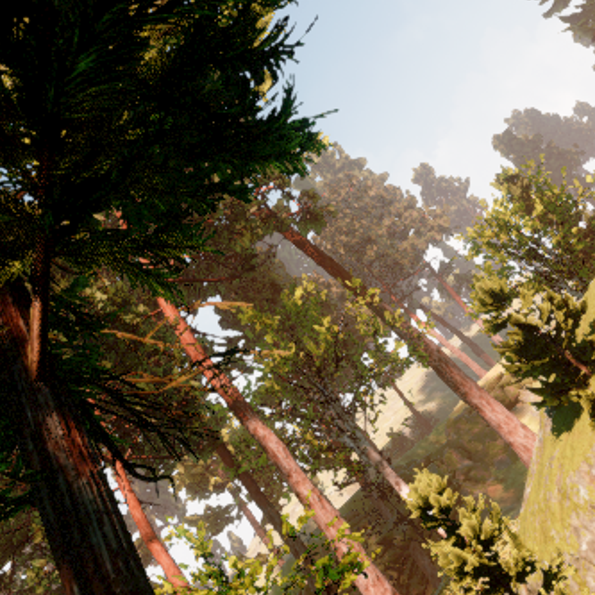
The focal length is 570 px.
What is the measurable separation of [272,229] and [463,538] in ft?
94.6

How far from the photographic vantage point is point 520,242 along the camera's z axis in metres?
25.8

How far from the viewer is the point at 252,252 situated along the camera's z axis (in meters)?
38.1

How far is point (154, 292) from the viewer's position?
10.1 feet

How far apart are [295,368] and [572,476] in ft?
69.2

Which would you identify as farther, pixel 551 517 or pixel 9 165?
pixel 551 517

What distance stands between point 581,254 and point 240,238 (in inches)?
826

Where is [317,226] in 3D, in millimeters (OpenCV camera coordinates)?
(1268, -5179, 39023)

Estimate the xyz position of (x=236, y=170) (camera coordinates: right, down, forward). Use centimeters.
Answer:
(-54, -114, 488)

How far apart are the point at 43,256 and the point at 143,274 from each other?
51 centimetres

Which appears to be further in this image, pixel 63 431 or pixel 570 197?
pixel 570 197

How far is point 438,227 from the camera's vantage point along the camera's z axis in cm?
7526

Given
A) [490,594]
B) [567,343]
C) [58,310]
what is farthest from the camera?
[567,343]

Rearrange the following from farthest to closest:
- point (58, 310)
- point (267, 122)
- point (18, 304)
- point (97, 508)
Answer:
point (58, 310)
point (18, 304)
point (97, 508)
point (267, 122)

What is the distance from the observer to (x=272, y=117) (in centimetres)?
259

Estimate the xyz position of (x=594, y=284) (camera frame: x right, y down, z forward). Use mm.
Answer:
(9311, -578, 18617)

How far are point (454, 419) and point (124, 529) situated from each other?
167ft

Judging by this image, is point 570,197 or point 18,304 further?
point 570,197

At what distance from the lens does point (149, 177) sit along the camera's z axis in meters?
2.79

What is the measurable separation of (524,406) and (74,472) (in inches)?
2029

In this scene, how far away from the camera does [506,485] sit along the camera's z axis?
45.1 m

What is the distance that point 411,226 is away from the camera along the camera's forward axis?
7839cm

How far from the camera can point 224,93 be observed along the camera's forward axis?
463 centimetres
